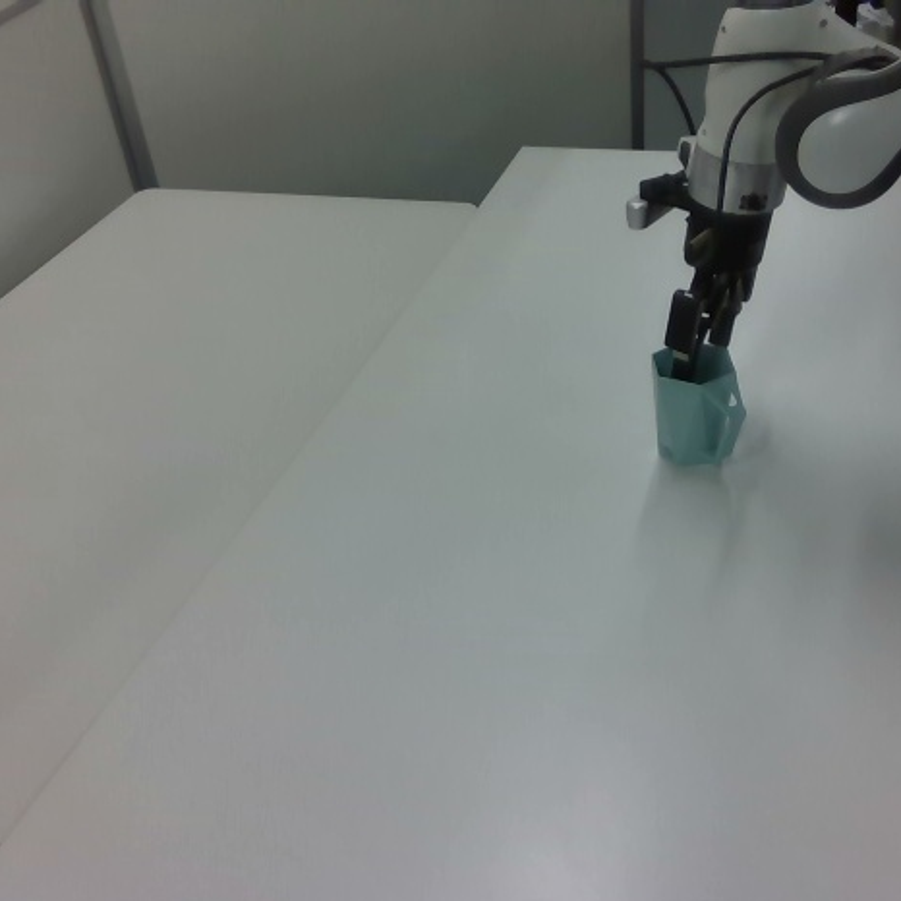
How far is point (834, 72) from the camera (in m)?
0.939
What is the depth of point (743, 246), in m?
1.075
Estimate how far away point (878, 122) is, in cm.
88.5
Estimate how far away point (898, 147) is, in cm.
89.2
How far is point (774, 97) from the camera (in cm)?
98.5
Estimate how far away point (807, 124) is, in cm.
90.6
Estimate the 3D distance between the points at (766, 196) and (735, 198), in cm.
2.8
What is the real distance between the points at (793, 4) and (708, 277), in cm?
24.6
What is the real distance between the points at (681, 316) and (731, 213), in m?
0.102
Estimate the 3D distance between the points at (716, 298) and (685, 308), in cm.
4.4
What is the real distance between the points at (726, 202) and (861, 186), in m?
0.153
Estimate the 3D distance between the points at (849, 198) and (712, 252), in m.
0.175
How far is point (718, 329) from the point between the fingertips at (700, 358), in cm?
4.1
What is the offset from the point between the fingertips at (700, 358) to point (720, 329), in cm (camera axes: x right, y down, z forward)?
2.3, -3.1, 1.5
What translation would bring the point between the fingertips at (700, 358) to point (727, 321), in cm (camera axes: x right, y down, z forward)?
2.9, -3.8, 0.6
